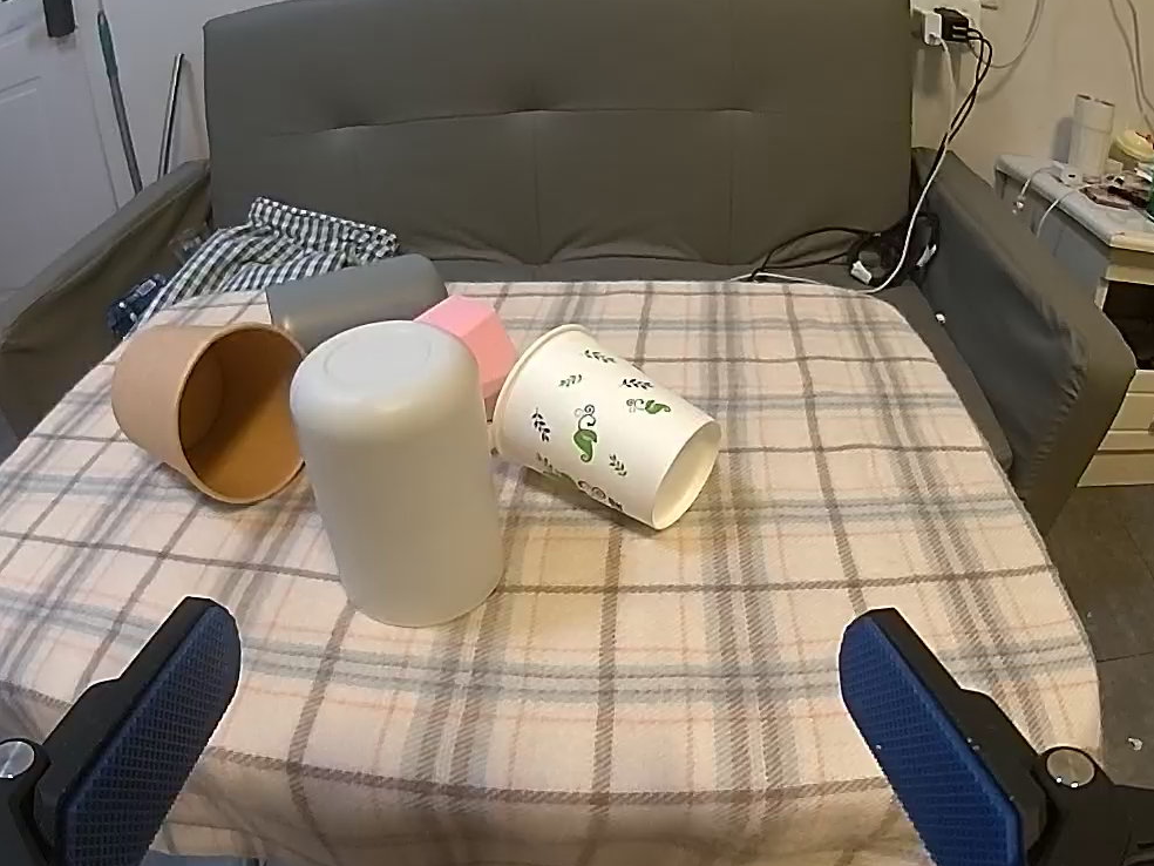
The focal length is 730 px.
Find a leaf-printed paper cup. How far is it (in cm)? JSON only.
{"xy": [609, 427], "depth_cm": 29.2}
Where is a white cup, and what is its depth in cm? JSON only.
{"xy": [404, 480], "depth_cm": 23.5}
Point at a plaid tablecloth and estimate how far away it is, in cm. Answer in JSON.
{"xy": [662, 668], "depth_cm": 24.8}
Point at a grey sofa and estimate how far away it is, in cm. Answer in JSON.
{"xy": [568, 128], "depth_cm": 102.3}
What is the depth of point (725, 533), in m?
0.306
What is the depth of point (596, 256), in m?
1.086
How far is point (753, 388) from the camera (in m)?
0.402
